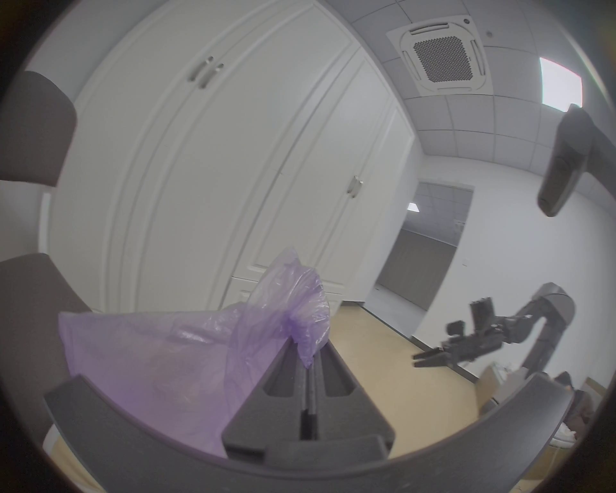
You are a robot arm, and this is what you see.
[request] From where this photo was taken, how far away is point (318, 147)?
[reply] Around 62.8 centimeters
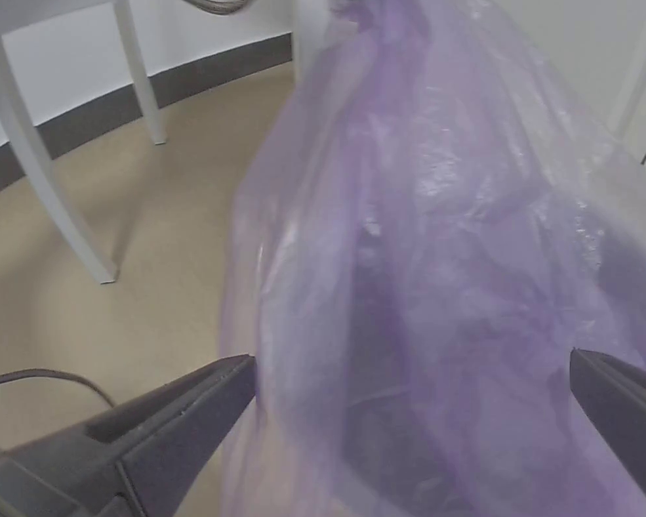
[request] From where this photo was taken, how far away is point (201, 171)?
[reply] Around 63.8 centimeters
